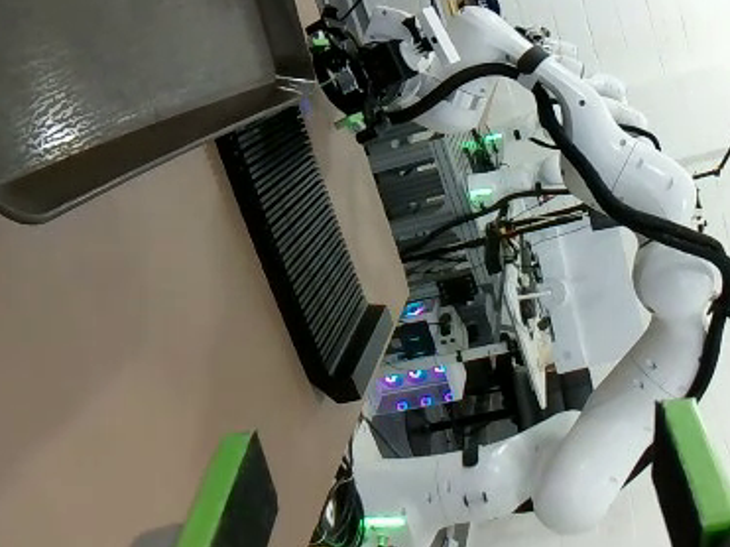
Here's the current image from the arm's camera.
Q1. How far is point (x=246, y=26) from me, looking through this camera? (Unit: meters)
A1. Roughly 0.534 m.

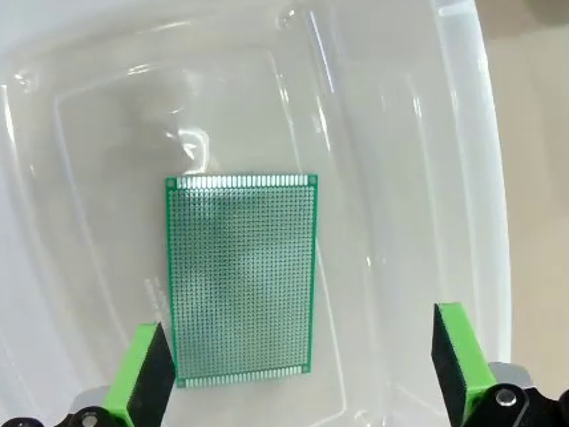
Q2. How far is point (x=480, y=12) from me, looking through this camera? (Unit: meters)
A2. Roughly 0.269 m.

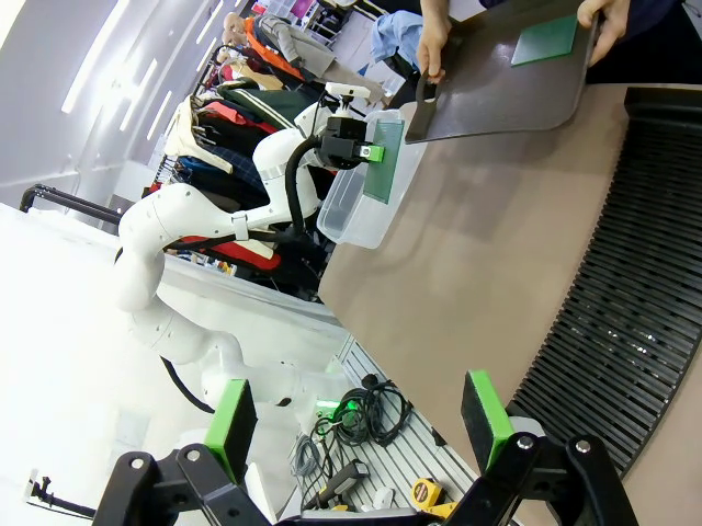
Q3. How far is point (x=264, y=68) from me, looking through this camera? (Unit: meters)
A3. Roughly 3.284 m.

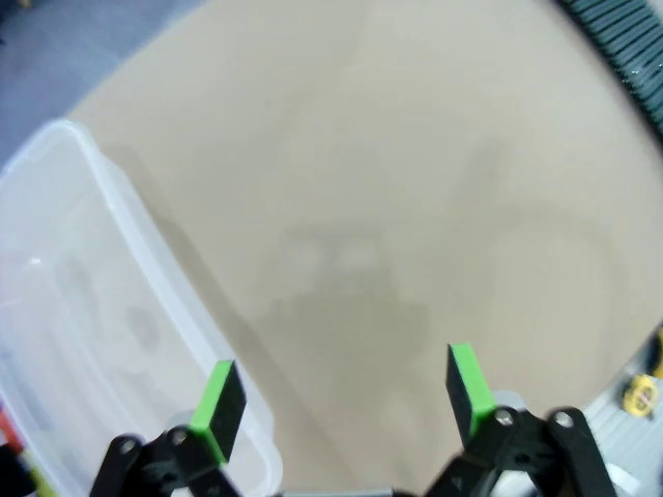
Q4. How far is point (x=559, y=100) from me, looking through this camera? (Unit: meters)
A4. Roughly 0.318 m.

